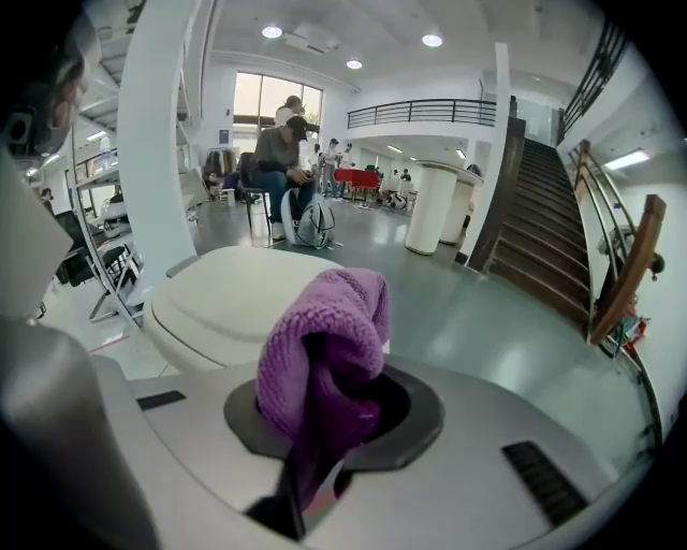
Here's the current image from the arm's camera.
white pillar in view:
yes
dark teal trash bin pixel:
not in view
